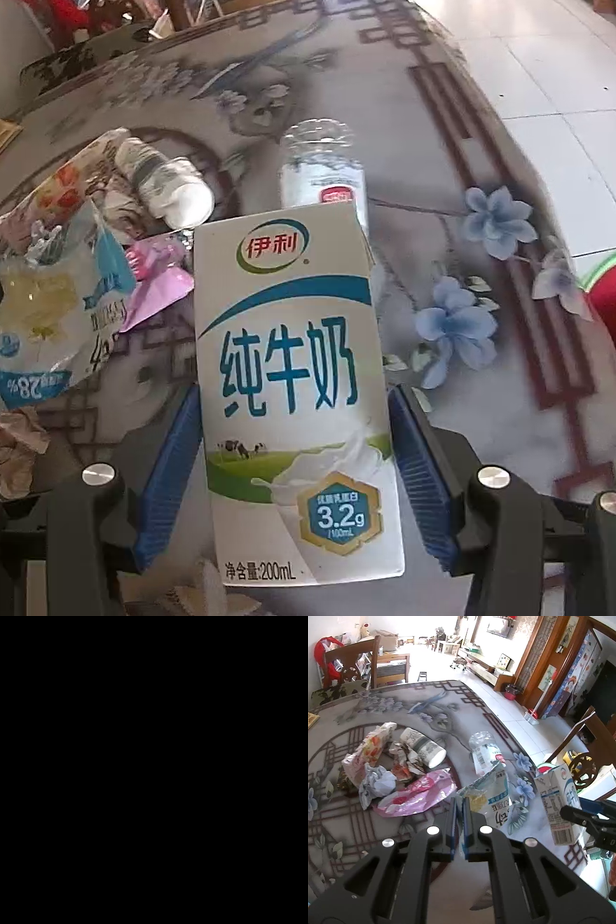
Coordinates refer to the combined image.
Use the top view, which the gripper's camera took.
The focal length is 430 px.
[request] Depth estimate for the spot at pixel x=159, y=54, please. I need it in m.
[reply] About 0.546 meters.
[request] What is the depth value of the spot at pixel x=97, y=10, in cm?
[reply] The spot at pixel x=97, y=10 sits about 80.9 centimeters away.
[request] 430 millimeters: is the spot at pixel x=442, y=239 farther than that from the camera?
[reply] no
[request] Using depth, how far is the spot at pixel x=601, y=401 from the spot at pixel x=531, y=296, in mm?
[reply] The distance is about 86 millimeters.
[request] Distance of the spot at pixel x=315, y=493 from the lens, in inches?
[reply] Somewhere near 4.1 inches.
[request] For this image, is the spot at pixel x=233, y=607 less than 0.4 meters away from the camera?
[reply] yes
